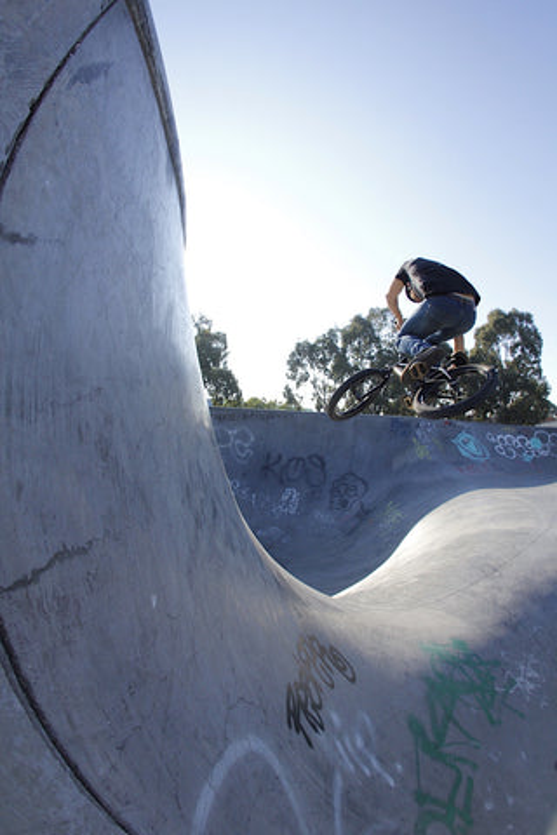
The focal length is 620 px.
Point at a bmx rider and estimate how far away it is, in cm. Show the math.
Location: (432, 313)
Endpoints: (422, 374), (432, 261)
Size in pixels = √((432 − 422)² + (374 − 261)²) = 113 px
Actual size ≈ 67.5 cm
Distance from the camera = focal length × actual size ÷ size in pixels = 620 × 67.5 ÷ 113 = 370.4 cm
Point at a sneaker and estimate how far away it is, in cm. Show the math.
Location: (423, 362)
Endpoints: (401, 380), (442, 347)
Size in pixels = √((442 − 401)² + (380 − 347)²) = 53 px
Actual size ≈ 31.6 cm
Distance from the camera = focal length × actual size ÷ size in pixels = 620 × 31.6 ÷ 53 = 369.7 cm
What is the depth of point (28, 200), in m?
1.25
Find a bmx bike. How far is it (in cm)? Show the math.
Location: (418, 390)
Endpoints: (331, 397), (496, 383)
Size in pixels = √((496 − 331)² + (397 − 383)²) = 166 px
Actual size ≈ 104.4 cm
Distance from the camera = focal length × actual size ÷ size in pixels = 620 × 104.4 ÷ 166 = 389.9 cm
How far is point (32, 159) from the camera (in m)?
1.25
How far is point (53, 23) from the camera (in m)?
1.29
